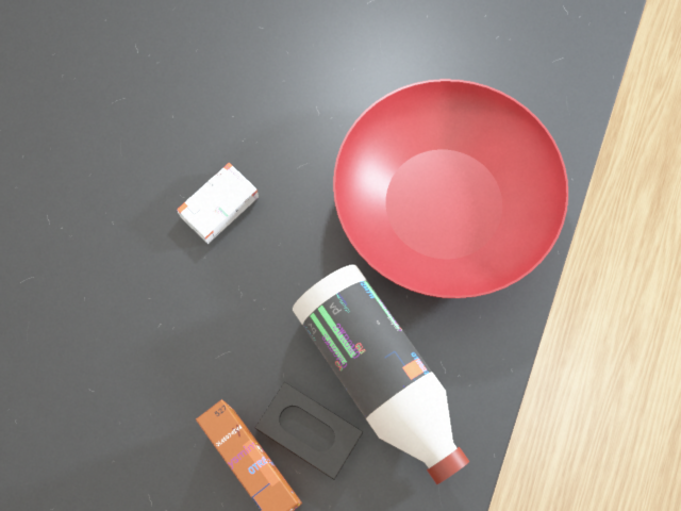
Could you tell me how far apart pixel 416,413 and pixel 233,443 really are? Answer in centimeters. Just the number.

13.3

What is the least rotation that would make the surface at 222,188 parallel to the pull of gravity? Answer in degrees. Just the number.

90

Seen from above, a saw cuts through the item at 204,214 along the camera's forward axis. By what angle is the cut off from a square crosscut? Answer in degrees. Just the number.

45

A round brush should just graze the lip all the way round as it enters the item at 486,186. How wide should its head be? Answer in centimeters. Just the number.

18.6

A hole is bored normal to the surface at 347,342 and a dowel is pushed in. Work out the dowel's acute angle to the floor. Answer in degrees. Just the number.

65

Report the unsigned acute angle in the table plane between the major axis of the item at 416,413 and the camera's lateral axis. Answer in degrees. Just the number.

56

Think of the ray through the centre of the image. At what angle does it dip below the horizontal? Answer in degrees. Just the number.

73

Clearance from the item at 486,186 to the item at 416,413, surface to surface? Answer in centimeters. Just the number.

0.9

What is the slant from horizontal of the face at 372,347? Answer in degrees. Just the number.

1

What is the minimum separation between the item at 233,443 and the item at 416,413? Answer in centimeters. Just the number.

7.6

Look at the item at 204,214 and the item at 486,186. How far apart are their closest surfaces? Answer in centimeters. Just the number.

7.1

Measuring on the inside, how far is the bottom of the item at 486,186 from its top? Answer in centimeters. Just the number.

4.4

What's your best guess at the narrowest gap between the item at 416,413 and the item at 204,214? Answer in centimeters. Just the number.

9.9

